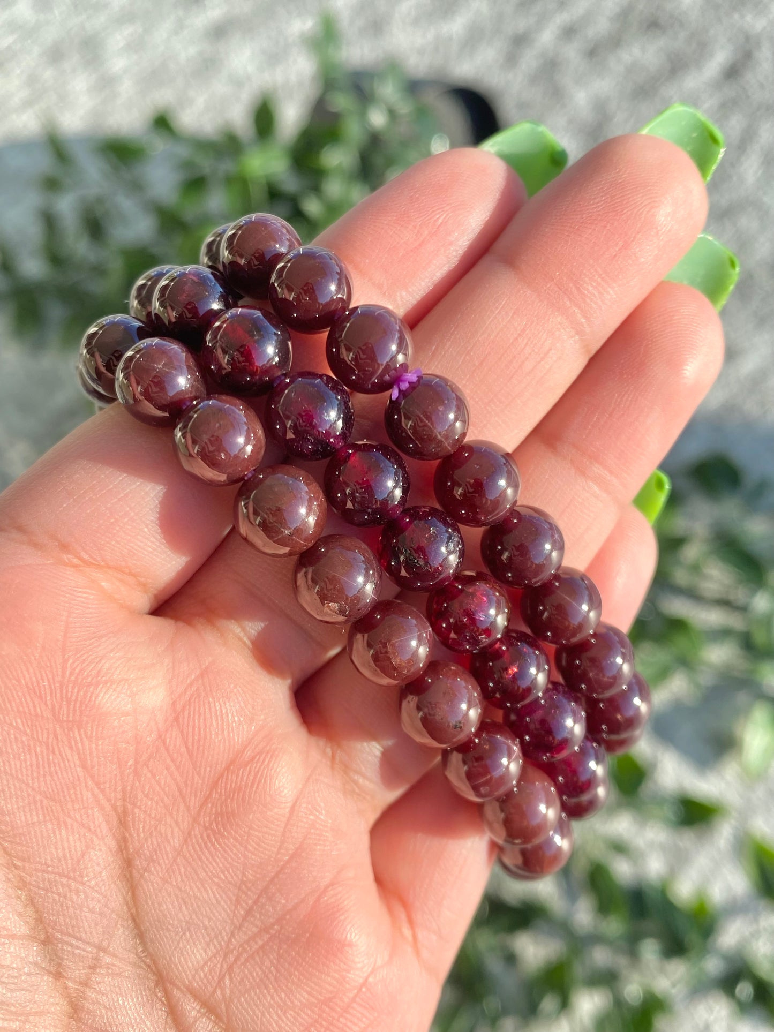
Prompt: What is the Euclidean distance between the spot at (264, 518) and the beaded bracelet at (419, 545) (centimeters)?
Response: Roughly 1.8 centimetres

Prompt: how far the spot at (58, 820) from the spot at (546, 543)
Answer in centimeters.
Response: Roughly 6.3 centimetres

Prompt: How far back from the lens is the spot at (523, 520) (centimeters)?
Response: Roughly 16.1 centimetres

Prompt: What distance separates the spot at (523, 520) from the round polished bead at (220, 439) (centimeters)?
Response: Roughly 3.7 centimetres

